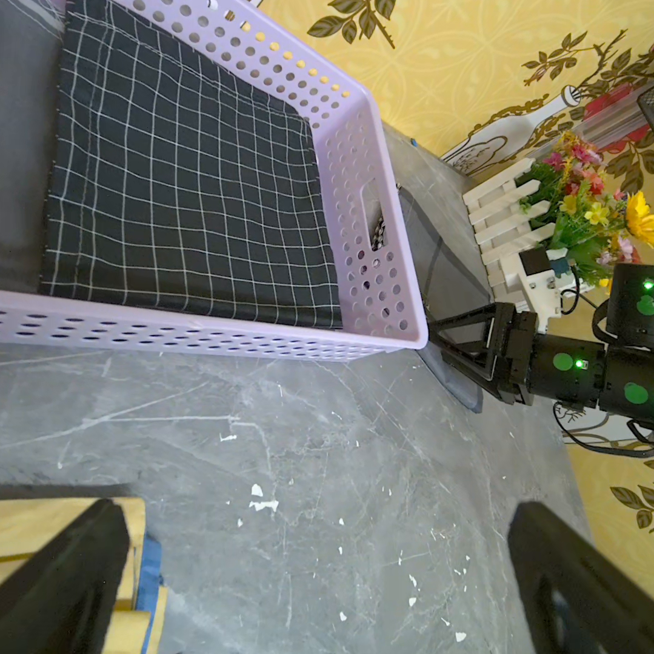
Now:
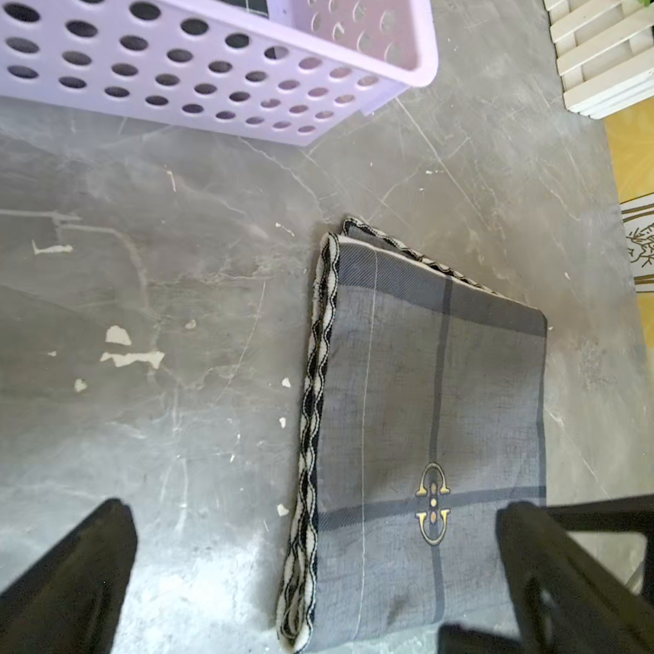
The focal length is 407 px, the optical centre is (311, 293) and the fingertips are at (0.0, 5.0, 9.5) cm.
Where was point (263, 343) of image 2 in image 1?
[328, 494]
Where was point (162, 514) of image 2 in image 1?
[279, 613]
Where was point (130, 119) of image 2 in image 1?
[260, 358]
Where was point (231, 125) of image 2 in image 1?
[309, 357]
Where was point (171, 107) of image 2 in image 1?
[287, 354]
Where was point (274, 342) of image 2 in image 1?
[334, 493]
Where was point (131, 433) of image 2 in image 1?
[263, 555]
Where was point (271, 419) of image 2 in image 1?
[334, 548]
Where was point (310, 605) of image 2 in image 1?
out of view
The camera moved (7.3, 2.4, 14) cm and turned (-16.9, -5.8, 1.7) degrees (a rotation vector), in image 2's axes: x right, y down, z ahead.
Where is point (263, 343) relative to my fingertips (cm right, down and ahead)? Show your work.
Match in image 1: (328, 494)
Lens distortion: small
Corrected for the turn = (328, 494) rotated by (16.9, 5.8, -1.7) degrees = (370, 360)
Disparity in x = 370 - 263 = 107 px
Pixels from centre = 370 - 311 = 59 px
Depth = (focal length * move right - pixels from centre * move ahead) / disparity = (407 * 7.3 - 59 * 14) / 107 = (2971.1 - 826) / 107 = 2145.1 / 107 = 20.0 cm
Right of the camera ~ -2.4 cm
Down from the camera ~ 2.3 cm
From the fingertips = (right, down, depth) - fingertips = (-2.4, 2.3, 20.0) - (0.0, 5.0, 9.5) = (-2.4, -2.7, 10.5) cm
Would closing now pinch that exact spot? no
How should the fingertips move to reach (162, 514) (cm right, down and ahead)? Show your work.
Match in image 1: (279, 613)
Lens distortion: small
Corrected for the turn = (279, 613) rotated by (16.9, 5.8, -1.7) degrees = (329, 451)
Disparity in x = 329 - 162 = 167 px
Pixels from centre = 329 - 311 = 18 px
Depth = (focal length * move right - pixels from centre * move ahead) / disparity = (407 * 7.3 - 18 * 14) / 167 = (2971.1 - 252) / 167 = 2719.1 / 167 = 16.3 cm
Right of the camera ~ -6.0 cm
Down from the camera ~ 8.3 cm
From the fingertips = (right, down, depth) - fingertips = (-6.0, 8.3, 16.3) - (0.0, 5.0, 9.5) = (-6.0, 3.3, 6.8) cm
Would closing now pinch that exact spot? no
